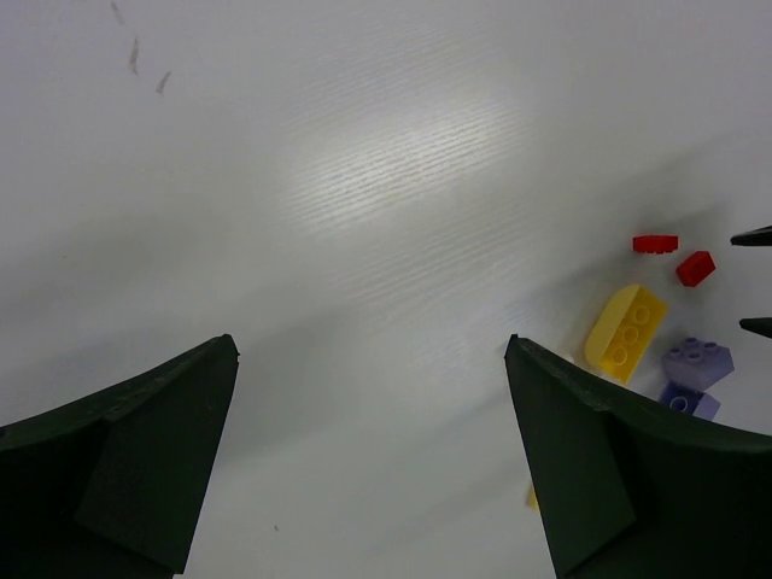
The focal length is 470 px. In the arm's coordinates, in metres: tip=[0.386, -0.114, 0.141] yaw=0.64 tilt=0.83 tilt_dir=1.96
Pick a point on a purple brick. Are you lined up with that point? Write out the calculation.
Purple brick: at (695, 364)
Spot straight below the gripper: (318, 306)
Offset right in the image: about 0.264 m
Offset up in the image: about -0.051 m
Image right, in the arm's axes = (cos(yaw), sin(yaw)) = (cos(0.64), sin(0.64)) = (0.802, 0.597)
Image up, in the arm's axes = (-sin(yaw), cos(yaw)) = (-0.597, 0.802)
Move = offset right * image right + offset up * image up = 0.264 * (0.802, 0.597) + (-0.051) * (-0.597, 0.802) = (0.242, 0.117) m
Goal = tip + move = (0.386, -0.114) + (0.242, 0.117) = (0.628, 0.003) m
Distance to move = sqrt(0.242^2 + 0.117^2) = 0.269 m
Lined up (within 0.02 m)? 0.269 >= 0.02, so no
